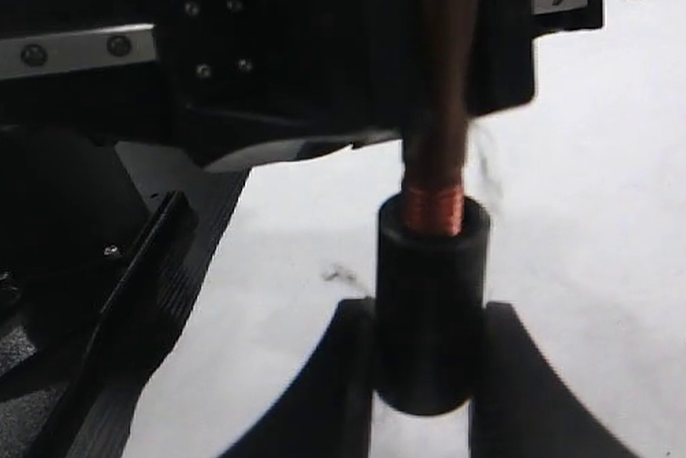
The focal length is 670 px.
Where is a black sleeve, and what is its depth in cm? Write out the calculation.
Location: (433, 306)
Edges: (375, 302), (482, 307)
Apparent size = √((482 - 375)² + (307 - 302)²) = 107 px
Physical size ≈ 1.7 cm
Depth = focal length · physical size / apparent size = 670 · 1.7 / 107 = 10.6 cm
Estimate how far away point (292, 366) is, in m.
0.29
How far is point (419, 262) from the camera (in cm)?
9.8
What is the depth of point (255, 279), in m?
0.36
